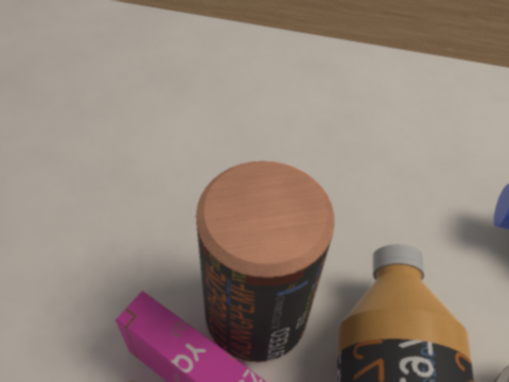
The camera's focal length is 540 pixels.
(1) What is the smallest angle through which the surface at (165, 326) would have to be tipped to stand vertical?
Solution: about 90°
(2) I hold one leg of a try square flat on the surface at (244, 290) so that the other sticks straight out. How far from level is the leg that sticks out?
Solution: about 0°
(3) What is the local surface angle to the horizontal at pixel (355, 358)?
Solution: about 56°
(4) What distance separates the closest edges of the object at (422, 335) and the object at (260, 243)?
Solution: about 2 centimetres
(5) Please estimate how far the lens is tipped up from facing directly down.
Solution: about 36°
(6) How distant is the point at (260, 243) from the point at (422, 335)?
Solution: about 10 centimetres
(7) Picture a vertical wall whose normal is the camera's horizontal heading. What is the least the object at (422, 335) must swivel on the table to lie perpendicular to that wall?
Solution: about 4°
